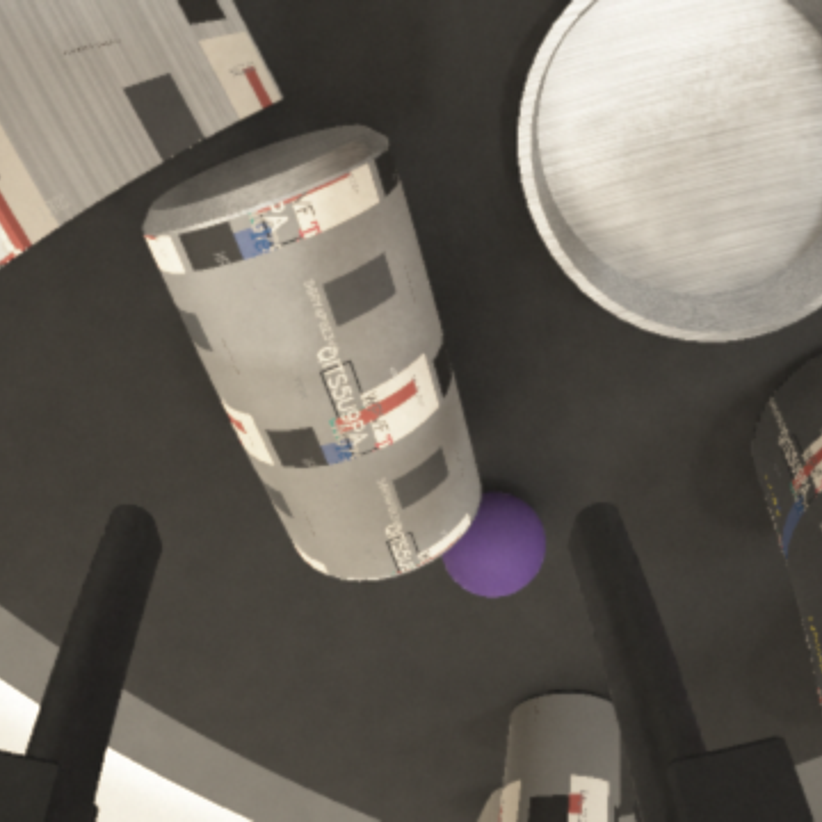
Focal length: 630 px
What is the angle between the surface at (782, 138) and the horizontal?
0 degrees

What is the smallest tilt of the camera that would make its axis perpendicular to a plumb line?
52 degrees

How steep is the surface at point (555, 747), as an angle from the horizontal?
90 degrees

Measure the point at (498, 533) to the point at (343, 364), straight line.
10.0 centimetres

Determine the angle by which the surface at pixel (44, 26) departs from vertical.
0 degrees

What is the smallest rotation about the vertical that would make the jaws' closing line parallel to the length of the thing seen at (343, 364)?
73 degrees

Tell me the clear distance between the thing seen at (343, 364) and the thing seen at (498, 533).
1.4 centimetres

